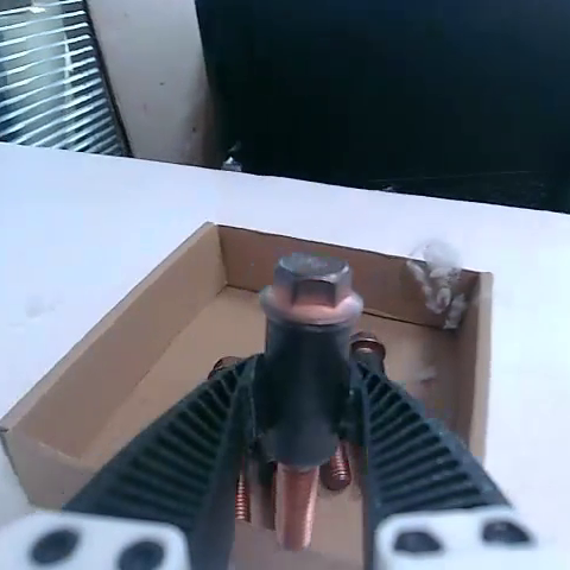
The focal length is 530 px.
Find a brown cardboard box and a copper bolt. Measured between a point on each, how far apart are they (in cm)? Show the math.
Brown cardboard box: pixel (194, 314), depth ≈ 31.4 cm
Copper bolt: pixel (293, 493), depth ≈ 13.5 cm
Difference in the image plane ≈ 7.7 cm
Depth difference = 31.4 − 13.5 = 17.9 cm
Straight-line distance = √(difference in the image plane² + depth difference²) = √(7.7² + 17.9²) = 19.5 cm
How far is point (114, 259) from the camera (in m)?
0.367
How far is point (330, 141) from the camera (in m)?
0.749
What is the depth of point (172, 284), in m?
0.286
